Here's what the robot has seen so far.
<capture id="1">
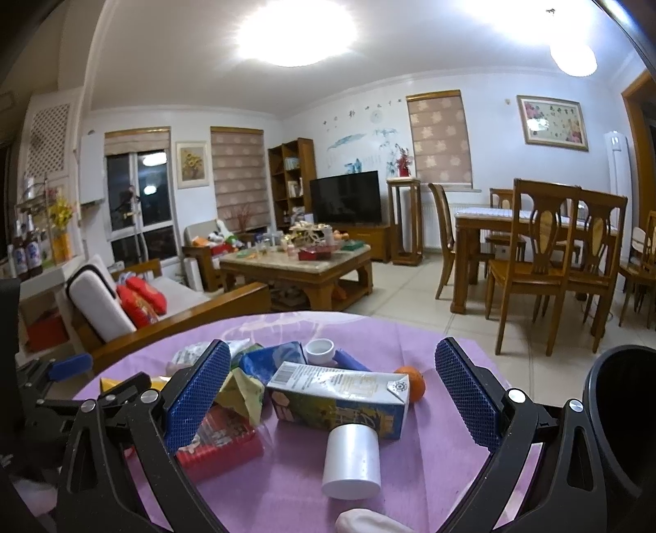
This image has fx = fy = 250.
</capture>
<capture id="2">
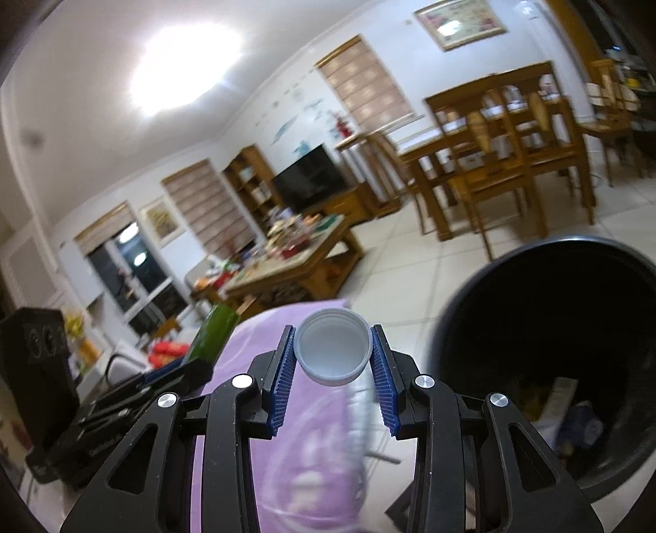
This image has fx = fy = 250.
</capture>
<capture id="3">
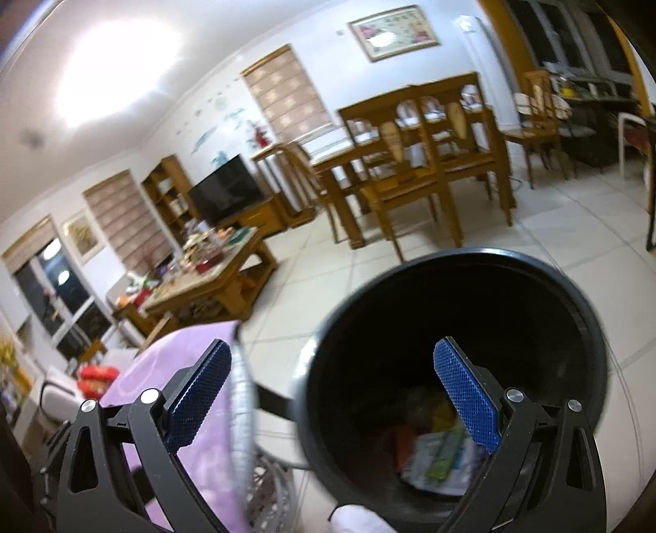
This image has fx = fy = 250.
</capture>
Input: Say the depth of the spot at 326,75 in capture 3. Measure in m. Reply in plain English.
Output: Depth: 2.58 metres.
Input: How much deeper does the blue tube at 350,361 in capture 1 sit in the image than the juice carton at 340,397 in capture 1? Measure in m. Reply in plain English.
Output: The blue tube at 350,361 in capture 1 sits 0.11 metres further back.
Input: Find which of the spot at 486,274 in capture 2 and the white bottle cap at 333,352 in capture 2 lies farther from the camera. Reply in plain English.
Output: That would be the spot at 486,274 in capture 2.
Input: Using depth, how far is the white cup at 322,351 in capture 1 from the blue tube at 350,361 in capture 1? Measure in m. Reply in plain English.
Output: Approximately 0.05 metres.
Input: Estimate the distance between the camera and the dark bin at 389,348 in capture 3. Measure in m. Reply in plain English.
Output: I'd estimate 0.30 metres.
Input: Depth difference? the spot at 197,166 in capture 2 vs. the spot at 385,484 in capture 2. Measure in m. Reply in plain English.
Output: The spot at 197,166 in capture 2 is farther by 3.32 metres.
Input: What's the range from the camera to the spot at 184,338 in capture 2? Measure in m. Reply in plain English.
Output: The depth is 2.30 metres.
